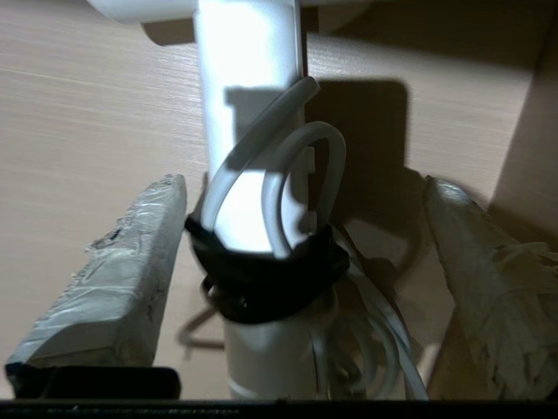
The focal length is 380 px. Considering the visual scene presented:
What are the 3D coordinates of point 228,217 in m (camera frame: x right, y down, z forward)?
(-0.015, 0.003, 0.113)

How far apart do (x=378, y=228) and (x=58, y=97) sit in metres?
0.14

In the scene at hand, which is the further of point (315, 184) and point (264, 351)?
point (315, 184)

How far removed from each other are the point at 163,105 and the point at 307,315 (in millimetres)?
99

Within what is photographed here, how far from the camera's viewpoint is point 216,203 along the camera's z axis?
0.366ft

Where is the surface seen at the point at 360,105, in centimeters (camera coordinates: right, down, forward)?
(3.2, -4.1, 14.6)

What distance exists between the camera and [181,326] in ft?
0.55

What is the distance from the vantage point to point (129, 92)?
5.88 inches

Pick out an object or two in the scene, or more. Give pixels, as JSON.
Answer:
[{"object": "black tie", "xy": [262, 273]}]

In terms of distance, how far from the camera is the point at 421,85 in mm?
143

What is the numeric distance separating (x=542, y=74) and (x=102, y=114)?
0.17 m

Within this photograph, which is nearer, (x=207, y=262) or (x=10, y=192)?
(x=207, y=262)

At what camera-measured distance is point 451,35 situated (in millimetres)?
138

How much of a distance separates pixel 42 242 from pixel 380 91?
6.32 inches

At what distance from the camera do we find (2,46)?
14.6cm

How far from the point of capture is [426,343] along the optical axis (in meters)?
0.17

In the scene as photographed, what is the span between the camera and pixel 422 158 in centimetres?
15.1
